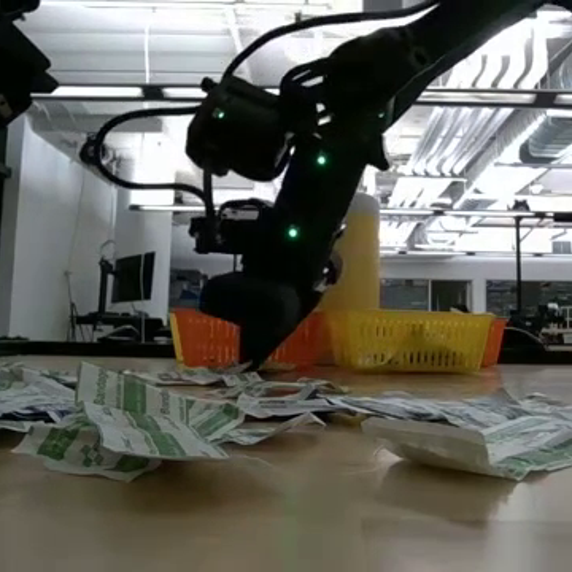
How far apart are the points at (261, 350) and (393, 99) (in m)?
0.222
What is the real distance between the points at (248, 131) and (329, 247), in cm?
10.6
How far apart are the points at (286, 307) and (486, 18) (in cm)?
26.4
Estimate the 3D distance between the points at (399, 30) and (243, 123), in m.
0.136
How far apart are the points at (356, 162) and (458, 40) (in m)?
0.122
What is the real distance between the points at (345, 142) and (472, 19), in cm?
13.8
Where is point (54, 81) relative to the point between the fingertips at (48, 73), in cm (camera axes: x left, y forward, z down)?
0.0, 0.8, 0.3
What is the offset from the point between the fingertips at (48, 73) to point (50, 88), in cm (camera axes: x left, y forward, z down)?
0.2, 0.6, 0.8
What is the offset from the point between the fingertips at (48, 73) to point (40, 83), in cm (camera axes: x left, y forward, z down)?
0.9, 0.5, 0.5
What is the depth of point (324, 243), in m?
0.403
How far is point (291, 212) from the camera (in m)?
0.391
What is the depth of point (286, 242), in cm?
39.7
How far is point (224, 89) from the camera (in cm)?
39.9
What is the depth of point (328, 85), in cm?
37.1
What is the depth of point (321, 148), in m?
0.374
